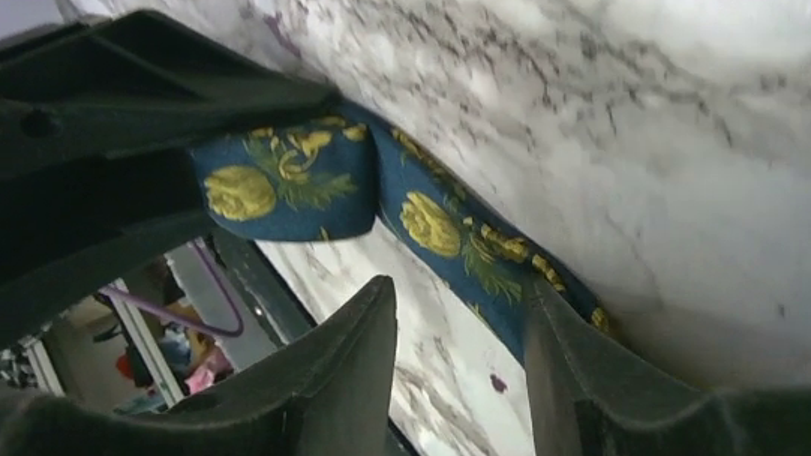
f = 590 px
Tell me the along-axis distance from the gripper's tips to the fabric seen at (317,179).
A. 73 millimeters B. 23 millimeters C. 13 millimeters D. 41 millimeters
D.
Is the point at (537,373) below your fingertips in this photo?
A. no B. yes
B.
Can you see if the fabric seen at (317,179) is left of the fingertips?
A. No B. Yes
B.
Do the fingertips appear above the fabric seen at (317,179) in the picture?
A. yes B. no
B.
